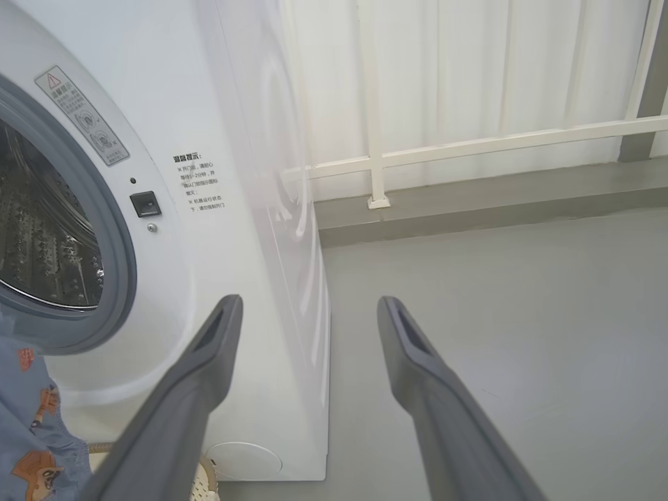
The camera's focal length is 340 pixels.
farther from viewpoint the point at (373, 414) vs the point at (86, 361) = The point at (373, 414)
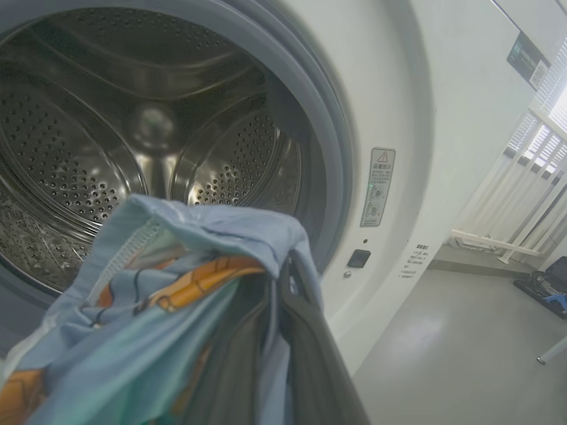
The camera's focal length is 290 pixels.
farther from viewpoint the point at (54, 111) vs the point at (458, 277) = The point at (458, 277)
